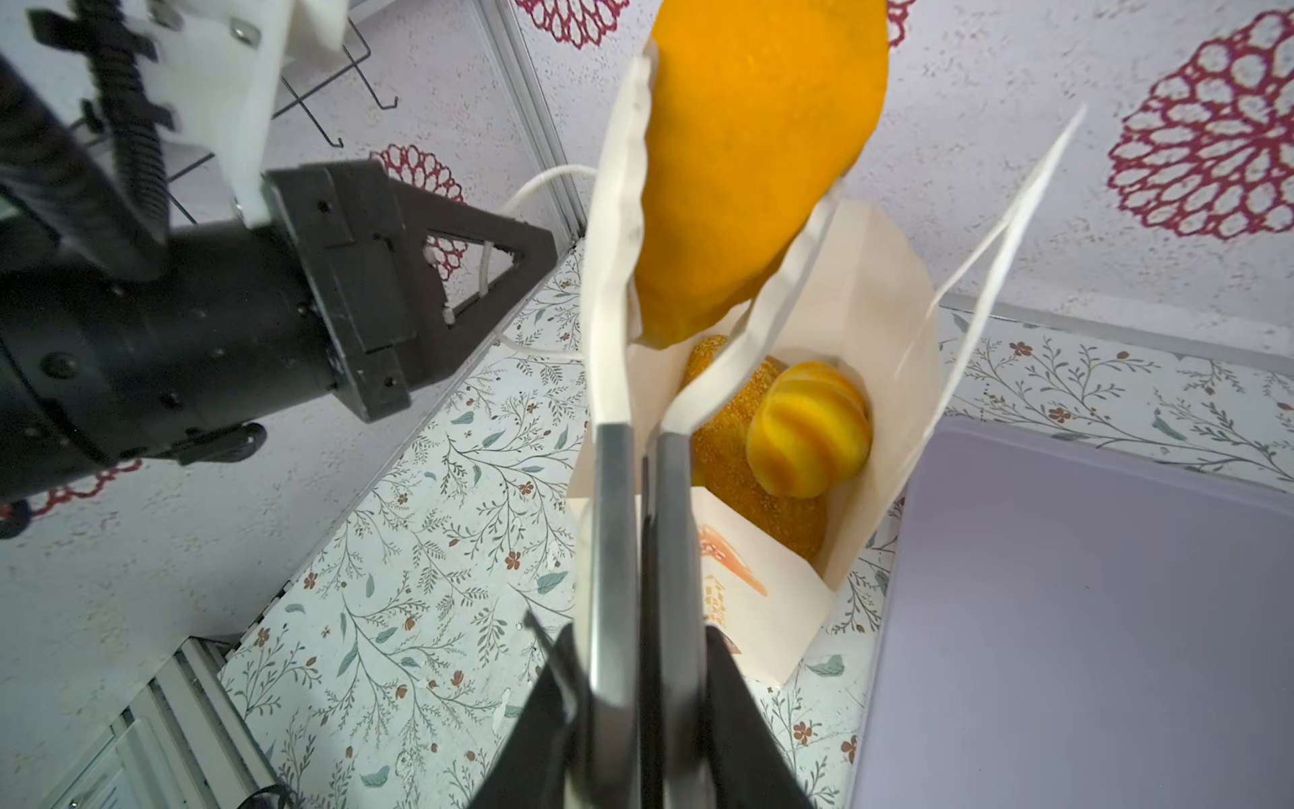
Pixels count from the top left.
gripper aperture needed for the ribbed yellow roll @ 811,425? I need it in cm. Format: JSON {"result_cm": 7.9}
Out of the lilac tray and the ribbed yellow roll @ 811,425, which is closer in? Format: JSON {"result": "ribbed yellow roll"}
